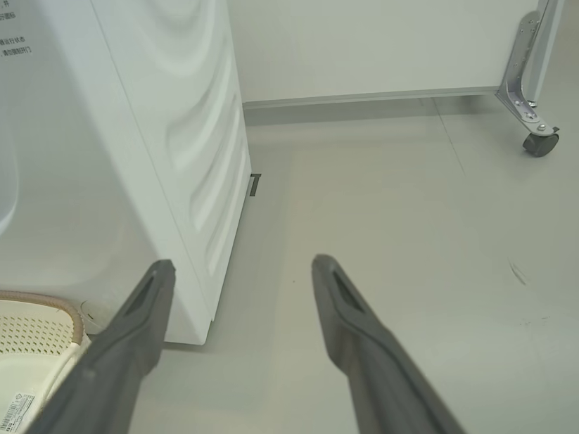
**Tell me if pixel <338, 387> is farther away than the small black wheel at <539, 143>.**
No

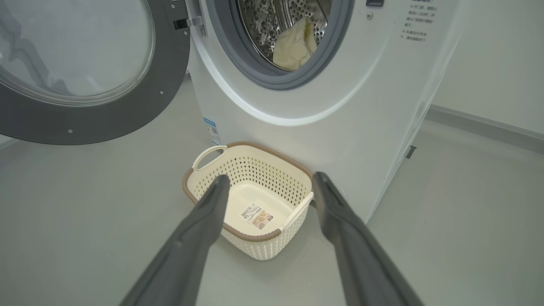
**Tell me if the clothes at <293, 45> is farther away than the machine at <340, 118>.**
Yes

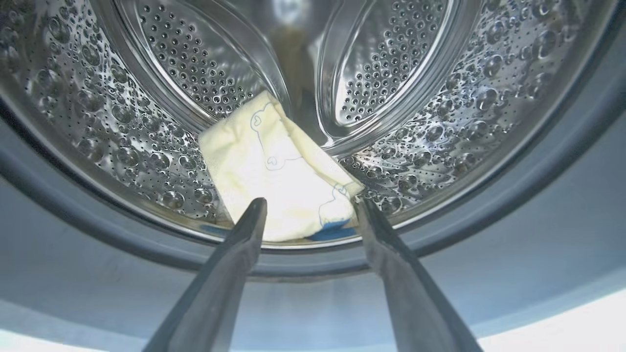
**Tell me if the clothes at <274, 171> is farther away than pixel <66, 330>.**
Yes

